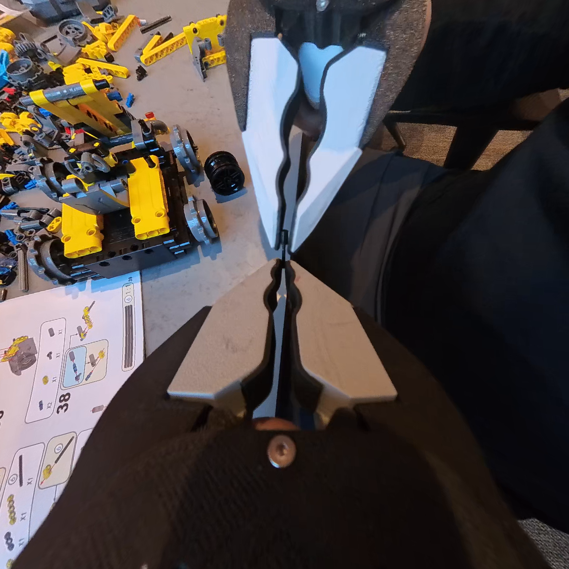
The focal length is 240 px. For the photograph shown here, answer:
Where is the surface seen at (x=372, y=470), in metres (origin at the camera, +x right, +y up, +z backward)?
(0.017, -0.037, -0.047)

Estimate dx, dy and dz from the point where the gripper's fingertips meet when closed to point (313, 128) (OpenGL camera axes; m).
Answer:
(0.021, 0.098, -0.020)

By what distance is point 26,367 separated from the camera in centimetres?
17.4

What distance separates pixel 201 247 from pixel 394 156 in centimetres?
30.0

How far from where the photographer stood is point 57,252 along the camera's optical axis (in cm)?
18.1

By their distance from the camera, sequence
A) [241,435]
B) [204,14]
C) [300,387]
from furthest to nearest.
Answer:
1. [204,14]
2. [300,387]
3. [241,435]

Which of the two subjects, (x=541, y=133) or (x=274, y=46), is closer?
(x=274, y=46)

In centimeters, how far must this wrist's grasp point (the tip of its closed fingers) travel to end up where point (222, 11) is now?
41.8

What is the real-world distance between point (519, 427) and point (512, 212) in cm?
13.9

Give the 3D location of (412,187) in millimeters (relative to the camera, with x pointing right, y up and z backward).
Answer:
(166, 126, -311)

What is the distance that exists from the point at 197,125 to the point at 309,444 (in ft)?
1.011

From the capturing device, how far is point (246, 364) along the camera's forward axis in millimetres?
72

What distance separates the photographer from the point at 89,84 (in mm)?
157

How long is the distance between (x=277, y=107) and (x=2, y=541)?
10.76 inches

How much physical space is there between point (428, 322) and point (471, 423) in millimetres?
80

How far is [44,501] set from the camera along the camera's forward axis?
0.135 m

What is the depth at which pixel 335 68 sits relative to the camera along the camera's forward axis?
113mm

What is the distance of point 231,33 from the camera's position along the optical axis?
11.8 cm

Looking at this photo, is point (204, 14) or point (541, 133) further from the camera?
point (204, 14)

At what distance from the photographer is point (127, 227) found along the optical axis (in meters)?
0.178

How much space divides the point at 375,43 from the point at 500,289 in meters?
0.158

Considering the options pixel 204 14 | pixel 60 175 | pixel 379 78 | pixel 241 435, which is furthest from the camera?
pixel 204 14

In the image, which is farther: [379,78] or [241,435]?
[379,78]

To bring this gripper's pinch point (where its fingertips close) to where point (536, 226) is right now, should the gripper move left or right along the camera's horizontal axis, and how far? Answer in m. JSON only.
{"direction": "right", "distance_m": 0.154}

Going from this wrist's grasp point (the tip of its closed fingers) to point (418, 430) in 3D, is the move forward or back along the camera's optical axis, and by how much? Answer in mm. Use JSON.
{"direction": "back", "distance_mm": 95}

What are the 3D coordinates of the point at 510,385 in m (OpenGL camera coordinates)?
(0.143, -0.064, -0.151)

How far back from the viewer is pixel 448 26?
19.5 cm
